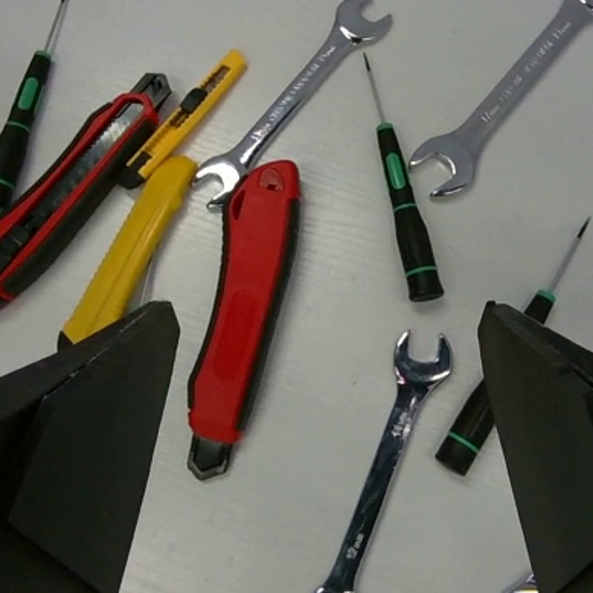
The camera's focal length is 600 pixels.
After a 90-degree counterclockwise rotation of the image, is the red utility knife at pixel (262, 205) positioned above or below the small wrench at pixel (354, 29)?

Below

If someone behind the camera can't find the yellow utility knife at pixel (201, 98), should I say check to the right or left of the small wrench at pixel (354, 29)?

Left

